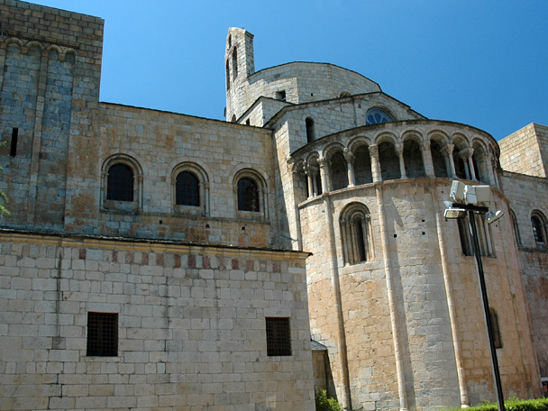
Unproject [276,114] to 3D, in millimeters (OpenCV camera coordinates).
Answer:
(97, -3924, 24522)

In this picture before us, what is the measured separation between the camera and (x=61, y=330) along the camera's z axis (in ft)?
43.0

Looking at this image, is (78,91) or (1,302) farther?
(78,91)

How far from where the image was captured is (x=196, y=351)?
46.8 feet

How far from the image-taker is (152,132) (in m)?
22.6

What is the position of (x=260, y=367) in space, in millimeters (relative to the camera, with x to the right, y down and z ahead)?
(-342, 4237, 14845)

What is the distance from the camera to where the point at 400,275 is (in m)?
19.8

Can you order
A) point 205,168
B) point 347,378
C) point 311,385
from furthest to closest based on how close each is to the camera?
point 205,168 → point 347,378 → point 311,385

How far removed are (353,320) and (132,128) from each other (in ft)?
36.7

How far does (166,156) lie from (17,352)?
11.3 meters

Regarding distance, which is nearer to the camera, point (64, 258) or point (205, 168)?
point (64, 258)

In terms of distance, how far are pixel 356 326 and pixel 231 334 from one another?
6.45 m

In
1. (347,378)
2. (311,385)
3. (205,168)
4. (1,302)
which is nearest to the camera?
(1,302)

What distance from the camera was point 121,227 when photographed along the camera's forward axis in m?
20.5

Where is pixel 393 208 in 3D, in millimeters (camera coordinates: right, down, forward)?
(4339, 114, 20592)

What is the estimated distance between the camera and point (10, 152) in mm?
20013

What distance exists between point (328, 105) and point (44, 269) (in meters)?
15.4

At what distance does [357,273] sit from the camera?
20.3 meters

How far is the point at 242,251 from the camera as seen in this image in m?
15.6

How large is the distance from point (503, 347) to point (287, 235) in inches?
350

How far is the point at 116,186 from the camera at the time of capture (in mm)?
21448

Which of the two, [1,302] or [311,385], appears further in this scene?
[311,385]

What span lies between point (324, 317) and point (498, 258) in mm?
6885
